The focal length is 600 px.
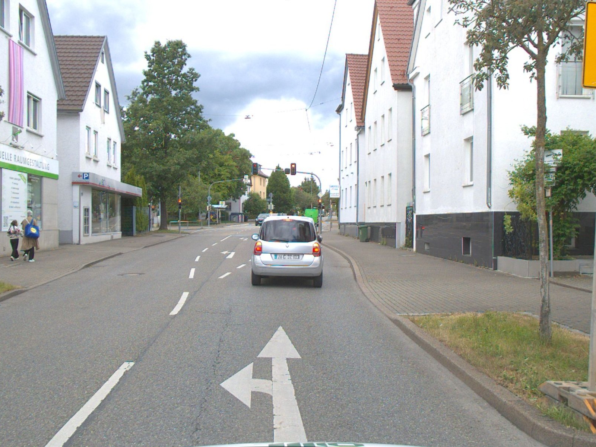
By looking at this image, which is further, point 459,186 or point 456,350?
point 459,186

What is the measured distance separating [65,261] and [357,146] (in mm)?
25115

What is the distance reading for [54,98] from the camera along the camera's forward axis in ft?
87.7

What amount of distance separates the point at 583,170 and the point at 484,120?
13.0 ft

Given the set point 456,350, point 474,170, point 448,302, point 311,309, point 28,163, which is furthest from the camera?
point 28,163

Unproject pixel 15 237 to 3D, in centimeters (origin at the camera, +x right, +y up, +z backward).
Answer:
(-942, -44, -1985)

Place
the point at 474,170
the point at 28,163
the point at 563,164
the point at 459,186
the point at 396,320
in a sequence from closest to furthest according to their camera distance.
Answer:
the point at 396,320 < the point at 563,164 < the point at 474,170 < the point at 459,186 < the point at 28,163

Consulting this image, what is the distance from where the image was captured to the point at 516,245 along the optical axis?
1668 centimetres

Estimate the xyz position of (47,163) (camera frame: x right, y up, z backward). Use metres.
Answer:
(-10.81, 2.45, -25.71)

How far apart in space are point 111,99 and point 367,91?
15781mm

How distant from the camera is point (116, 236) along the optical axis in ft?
125

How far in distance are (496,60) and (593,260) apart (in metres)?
9.37

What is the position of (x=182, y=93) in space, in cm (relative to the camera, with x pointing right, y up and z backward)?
(-1183, 1268, -6124)

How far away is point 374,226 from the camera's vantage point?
3501 cm

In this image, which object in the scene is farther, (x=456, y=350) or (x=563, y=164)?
(x=563, y=164)

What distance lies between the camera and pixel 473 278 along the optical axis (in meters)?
14.9

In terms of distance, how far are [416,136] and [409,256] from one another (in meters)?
5.22

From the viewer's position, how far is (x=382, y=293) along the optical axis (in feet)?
41.7

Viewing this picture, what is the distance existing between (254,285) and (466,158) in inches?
360

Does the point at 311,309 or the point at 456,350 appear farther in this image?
the point at 311,309

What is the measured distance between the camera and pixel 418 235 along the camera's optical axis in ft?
82.4

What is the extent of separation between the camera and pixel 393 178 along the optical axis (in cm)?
2904

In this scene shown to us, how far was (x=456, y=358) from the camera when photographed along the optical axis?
6430 mm
